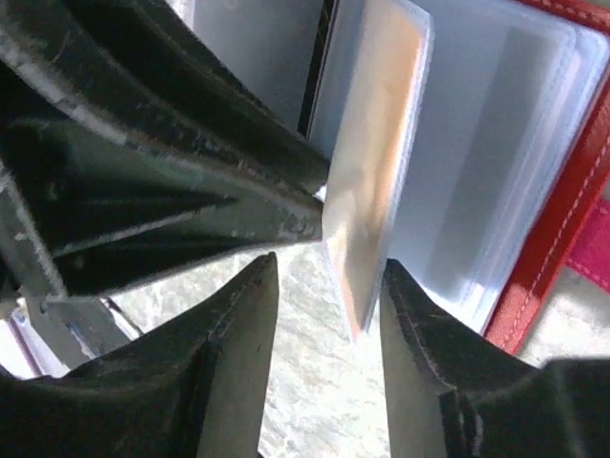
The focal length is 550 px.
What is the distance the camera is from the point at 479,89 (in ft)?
0.438

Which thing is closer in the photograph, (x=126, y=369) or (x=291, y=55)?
(x=126, y=369)

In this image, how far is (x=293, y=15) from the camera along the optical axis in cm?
16.6

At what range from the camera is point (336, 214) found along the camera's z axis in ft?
0.512

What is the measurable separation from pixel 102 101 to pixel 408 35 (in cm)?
6.4

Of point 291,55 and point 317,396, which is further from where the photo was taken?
point 317,396

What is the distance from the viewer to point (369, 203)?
0.133m

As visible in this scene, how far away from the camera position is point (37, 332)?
528mm

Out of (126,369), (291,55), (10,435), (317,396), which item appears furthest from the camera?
(317,396)

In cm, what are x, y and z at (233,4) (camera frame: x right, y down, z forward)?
(-2.4, -7.5, 18.1)

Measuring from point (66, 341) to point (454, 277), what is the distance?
15.96 inches

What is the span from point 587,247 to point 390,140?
0.060m

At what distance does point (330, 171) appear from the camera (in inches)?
6.57

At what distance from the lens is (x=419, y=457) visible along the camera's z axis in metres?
0.064

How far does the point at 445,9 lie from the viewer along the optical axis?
0.440 ft

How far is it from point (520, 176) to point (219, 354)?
0.289 ft

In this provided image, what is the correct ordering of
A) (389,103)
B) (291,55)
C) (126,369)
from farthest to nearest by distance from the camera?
(291,55) > (389,103) > (126,369)

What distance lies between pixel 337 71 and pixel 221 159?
49mm

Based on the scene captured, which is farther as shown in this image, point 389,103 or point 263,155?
point 263,155

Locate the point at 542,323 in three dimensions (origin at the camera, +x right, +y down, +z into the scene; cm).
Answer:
(6.8, 2.7, 15.3)

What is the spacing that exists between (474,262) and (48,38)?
11.5cm

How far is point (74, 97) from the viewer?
0.105 metres

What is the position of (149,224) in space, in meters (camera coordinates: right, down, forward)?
(-0.040, -0.001, 0.145)
